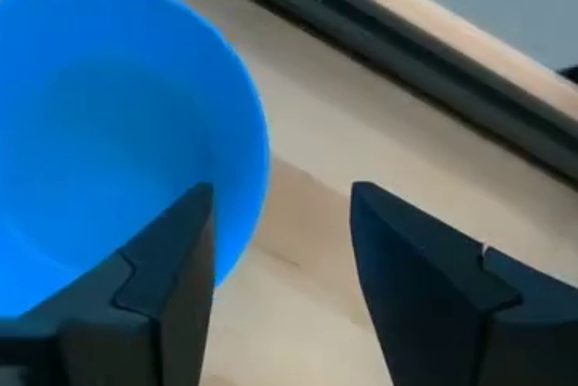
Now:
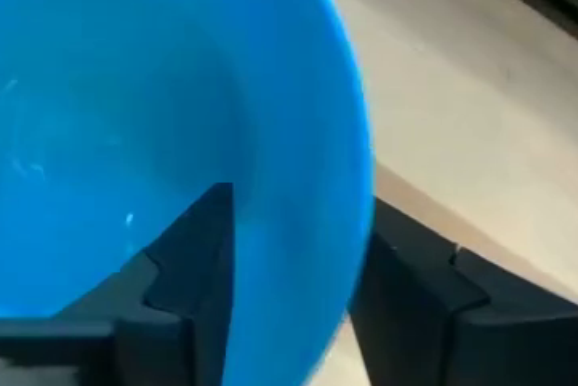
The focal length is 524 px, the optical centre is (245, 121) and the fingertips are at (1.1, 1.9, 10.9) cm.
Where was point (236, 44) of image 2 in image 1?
[198, 93]
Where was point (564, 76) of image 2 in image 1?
[390, 108]
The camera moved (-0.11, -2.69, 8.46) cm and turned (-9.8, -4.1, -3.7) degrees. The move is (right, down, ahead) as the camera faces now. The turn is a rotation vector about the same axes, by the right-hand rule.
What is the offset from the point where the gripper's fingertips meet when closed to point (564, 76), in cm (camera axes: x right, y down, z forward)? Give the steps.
Same point in image 1: (390, 108)
Lens distortion: small
Corrected for the turn = (390, 108) rotated by (9.8, 4.1, 3.7) degrees = (438, 27)
Parallax in x = 438 − 564 = -126 px
Pixels from centre = 438 − 245 = 193 px
Depth = (focal length × move right − pixels from centre × move ahead) / parallax = (524 × (-0.11) − 193 × 8.46) / (-126) = (-57.64 − 1632.78) / (-126) = -1690.42 / (-126) = 13.4 cm
Right of the camera ≈ 8.3 cm
Down from the camera ≈ -1.2 cm
From the fingertips = (right, down, depth) − fingertips = (8.3, -1.2, 13.4) − (1.1, 1.9, 10.9) = (7.2, -3.1, 2.5) cm
Between the fingers? no
